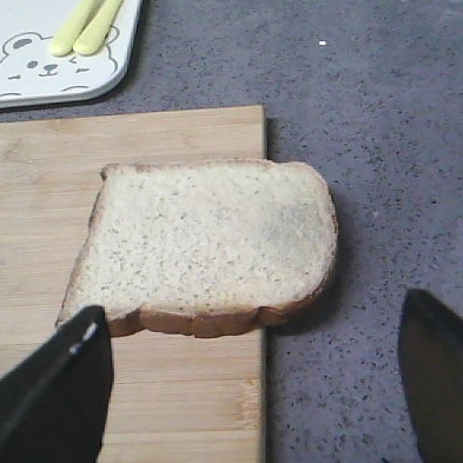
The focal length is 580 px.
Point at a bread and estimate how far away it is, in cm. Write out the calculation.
Position in the image: (211, 249)
Edge pixels: (83, 247), (336, 247)
Span in the image = 336 - 83 = 253 px
Actual span ≈ 13.7 cm
Depth = focal length * actual span / span in the image = 580 * 13.7 / 253 = 31.4 cm
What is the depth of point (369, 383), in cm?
28.1
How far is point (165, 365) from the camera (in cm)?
28.4
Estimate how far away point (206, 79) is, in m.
0.47
